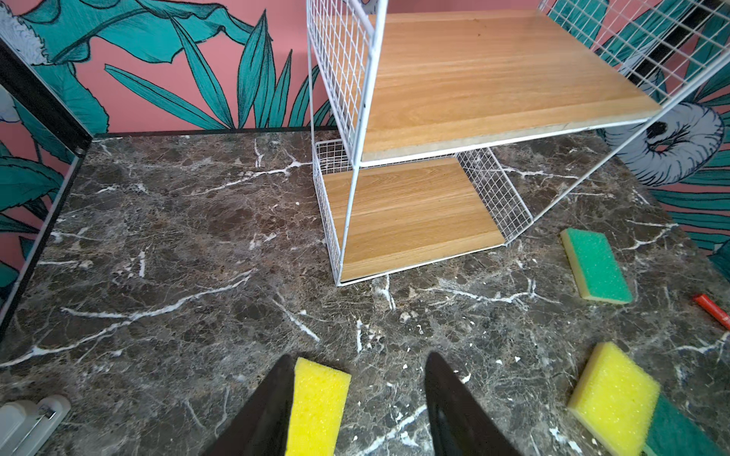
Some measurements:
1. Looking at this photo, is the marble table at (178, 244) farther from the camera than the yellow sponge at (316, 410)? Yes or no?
Yes
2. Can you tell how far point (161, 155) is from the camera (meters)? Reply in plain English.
From where the picture was taken, point (161, 155) is about 0.466 m away.
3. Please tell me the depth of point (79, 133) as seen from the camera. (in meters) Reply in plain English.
The z-distance from the camera to point (79, 133) is 0.479 m.
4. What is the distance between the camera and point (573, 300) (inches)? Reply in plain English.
Looking through the camera, point (573, 300) is about 16.2 in away.
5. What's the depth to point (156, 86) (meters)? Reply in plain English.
The camera sees point (156, 86) at a depth of 0.452 m.
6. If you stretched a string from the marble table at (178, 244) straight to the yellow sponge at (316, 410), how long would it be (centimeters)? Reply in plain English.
The straight-line distance between the marble table at (178, 244) and the yellow sponge at (316, 410) is 29.6 cm.
